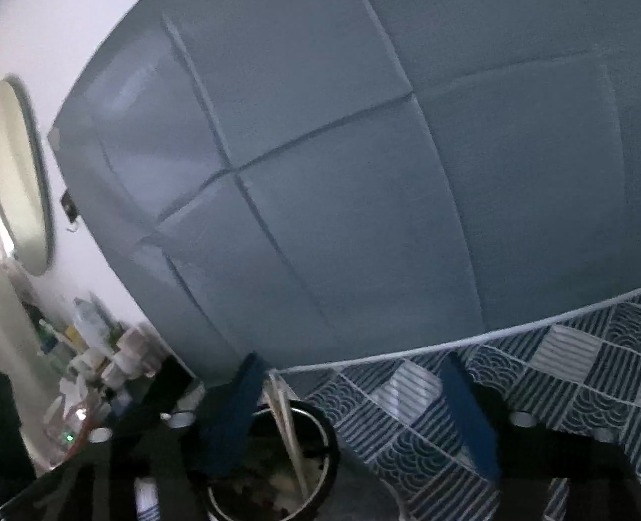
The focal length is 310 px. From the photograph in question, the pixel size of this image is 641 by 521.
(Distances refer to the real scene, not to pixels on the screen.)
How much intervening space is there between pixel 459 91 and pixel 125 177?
17.67 inches

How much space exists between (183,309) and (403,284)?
372mm

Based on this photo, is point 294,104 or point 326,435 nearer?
point 326,435

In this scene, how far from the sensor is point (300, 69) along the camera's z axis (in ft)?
0.848

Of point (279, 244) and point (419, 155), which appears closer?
point (419, 155)

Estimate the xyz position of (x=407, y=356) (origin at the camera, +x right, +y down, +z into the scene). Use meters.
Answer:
(0.123, 0.136, 0.407)

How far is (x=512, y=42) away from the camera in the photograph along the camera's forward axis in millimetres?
186

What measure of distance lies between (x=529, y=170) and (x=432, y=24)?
16.9cm

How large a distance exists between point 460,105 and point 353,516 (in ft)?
1.121

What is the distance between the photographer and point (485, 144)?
24.6cm

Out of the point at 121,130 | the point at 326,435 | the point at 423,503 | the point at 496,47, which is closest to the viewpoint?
the point at 326,435

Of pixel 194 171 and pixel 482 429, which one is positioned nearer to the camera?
pixel 482 429

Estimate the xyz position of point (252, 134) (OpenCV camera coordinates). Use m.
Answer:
(-0.074, -0.135, 0.305)

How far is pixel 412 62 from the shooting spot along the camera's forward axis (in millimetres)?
228

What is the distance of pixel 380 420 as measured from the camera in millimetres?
335

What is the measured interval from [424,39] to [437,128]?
9.0 cm

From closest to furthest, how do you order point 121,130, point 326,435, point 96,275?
point 326,435, point 121,130, point 96,275

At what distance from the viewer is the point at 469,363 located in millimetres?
339

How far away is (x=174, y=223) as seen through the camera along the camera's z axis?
1.315ft

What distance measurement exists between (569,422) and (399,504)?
19.5 centimetres

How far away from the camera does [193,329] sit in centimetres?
52.0

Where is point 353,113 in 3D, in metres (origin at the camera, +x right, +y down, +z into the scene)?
(0.029, -0.141, 0.269)

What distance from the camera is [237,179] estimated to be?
0.337 m
